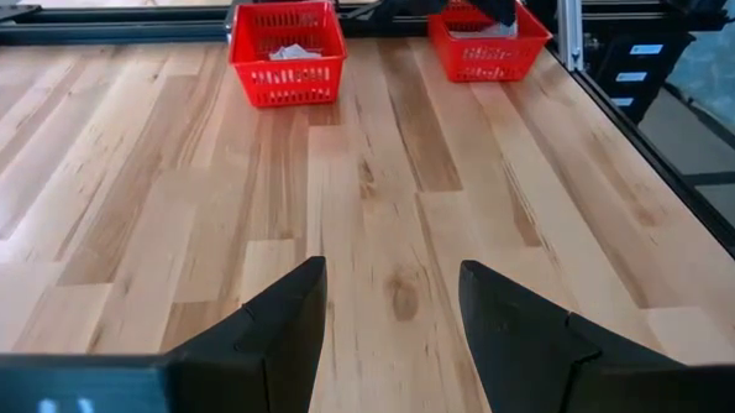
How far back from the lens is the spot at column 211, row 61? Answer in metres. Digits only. 0.494
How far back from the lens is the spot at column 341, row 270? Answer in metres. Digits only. 0.280
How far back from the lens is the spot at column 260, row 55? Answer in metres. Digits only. 0.493
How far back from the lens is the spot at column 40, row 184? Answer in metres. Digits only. 0.336
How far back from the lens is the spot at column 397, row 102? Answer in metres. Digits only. 0.433
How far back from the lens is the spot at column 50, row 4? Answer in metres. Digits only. 0.579
